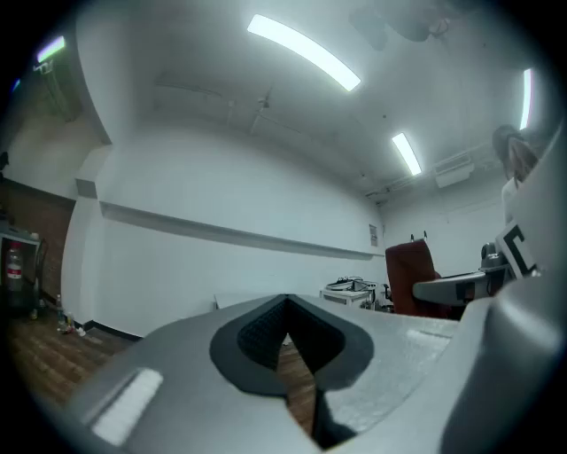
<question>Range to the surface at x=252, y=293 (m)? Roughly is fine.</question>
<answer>1.44 metres or so.</answer>
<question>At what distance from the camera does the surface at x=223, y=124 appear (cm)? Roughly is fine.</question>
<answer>The camera is 159 centimetres from the surface at x=223, y=124.</answer>
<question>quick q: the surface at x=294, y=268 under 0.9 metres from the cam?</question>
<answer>Nope</answer>
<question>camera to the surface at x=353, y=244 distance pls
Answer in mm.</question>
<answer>2393 millimetres, roughly.</answer>
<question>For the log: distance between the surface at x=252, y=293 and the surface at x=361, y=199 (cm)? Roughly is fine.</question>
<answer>Approximately 314 centimetres.</answer>
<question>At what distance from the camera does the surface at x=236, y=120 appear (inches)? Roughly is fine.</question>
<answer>61 inches, roughly.</answer>
